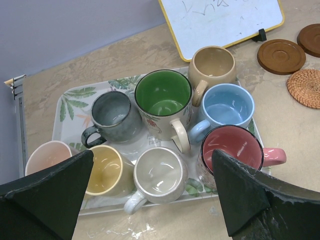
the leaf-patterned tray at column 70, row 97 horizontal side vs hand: left
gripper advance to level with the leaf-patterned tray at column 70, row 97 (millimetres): 307
